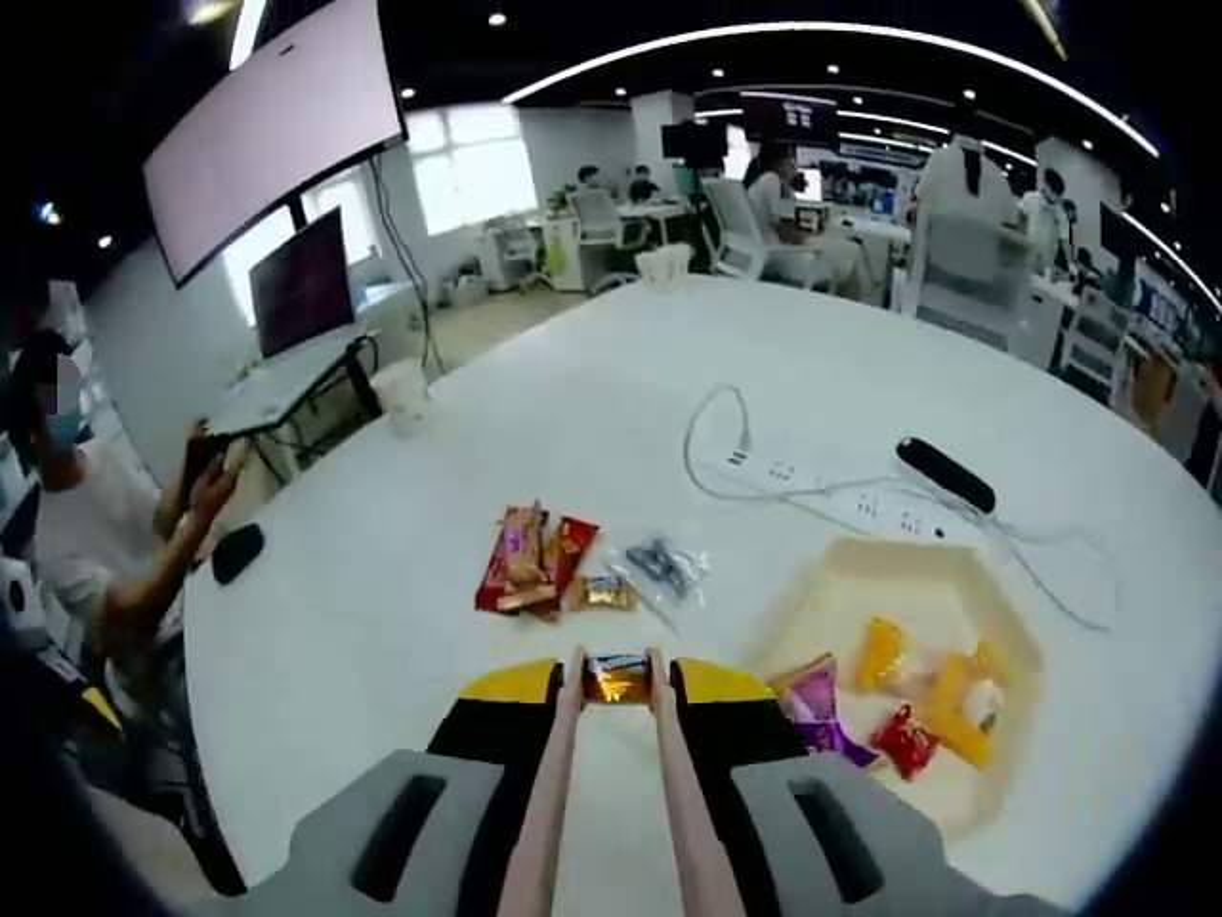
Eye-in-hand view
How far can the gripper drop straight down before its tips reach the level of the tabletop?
4 in
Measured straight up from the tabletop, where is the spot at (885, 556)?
1 in
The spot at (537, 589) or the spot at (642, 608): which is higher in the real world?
the spot at (537, 589)
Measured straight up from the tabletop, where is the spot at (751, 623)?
0 in
